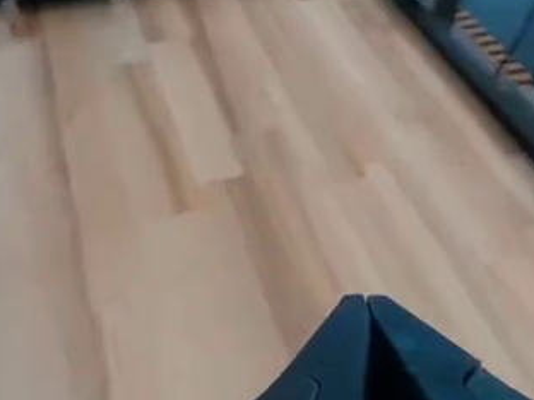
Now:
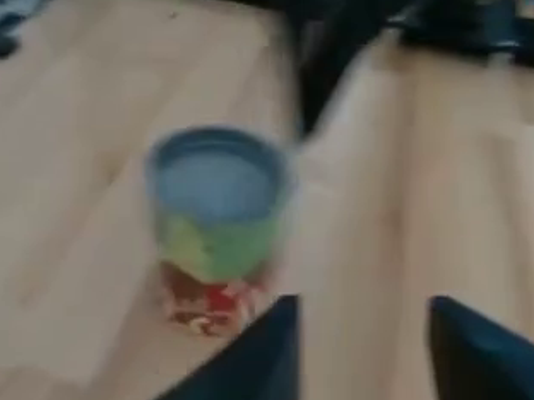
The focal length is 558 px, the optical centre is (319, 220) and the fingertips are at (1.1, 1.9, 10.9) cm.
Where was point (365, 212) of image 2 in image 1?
[34, 172]
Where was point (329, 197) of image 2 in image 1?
[1, 171]
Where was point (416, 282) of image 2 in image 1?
[89, 209]
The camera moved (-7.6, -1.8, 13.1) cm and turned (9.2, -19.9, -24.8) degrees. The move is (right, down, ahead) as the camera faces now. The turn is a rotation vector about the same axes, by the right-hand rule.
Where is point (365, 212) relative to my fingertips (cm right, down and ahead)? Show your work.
Same point in image 1: (34, 172)
Lens distortion: small
With the camera's turn undone = (34, 172) rotated by (-9.2, 19.9, 24.8) degrees = (268, 196)
Shift in x = 268 - 365 = -97 px
Pixels from centre = 268 - 319 = -51 px
Depth = (focal length * move right - pixels from centre * move ahead) / shift = (558 * (-7.6) - (-51) * 13.1) / (-97) = (-4240.8 - (-668.1)) / (-97) = -3572.7 / (-97) = 36.8 cm
Right of the camera = (x - centre x) * depth / focal length = (365 - 319) * 36.8 / 558 = 3.0 cm
Down from the camera = (y - centre y) * depth / focal length = (212 - 220) * 36.8 / 558 = -0.5 cm
Offset = (right, down, depth) - fingertips = (3.0, -0.5, 36.8) - (1.1, 1.9, 10.9) = (1.9, -2.4, 25.9) cm
If I closed now, would that point be between the fingertips? no
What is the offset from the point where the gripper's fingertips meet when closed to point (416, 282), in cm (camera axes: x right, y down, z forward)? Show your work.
Same point in image 1: (89, 209)
Lens distortion: small
With the camera's turn undone = (89, 209) rotated by (-9.2, 19.9, 24.8) degrees = (295, 246)
Shift in x = 295 - 416 = -121 px
Pixels from centre = 295 - 319 = -24 px
Depth = (focal length * move right - pixels from centre * move ahead) / shift = (558 * (-7.6) - (-24) * 13.1) / (-121) = (-4240.8 - (-314.4)) / (-121) = -3926.4 / (-121) = 32.4 cm
Right of the camera = (x - centre x) * depth / focal length = (416 - 319) * 32.4 / 558 = 5.6 cm
Down from the camera = (y - centre y) * depth / focal length = (282 - 220) * 32.4 / 558 = 3.6 cm
Offset = (right, down, depth) - fingertips = (5.6, 3.6, 32.4) - (1.1, 1.9, 10.9) = (4.5, 1.7, 21.5) cm
If I closed now, would that point be between the fingertips? no
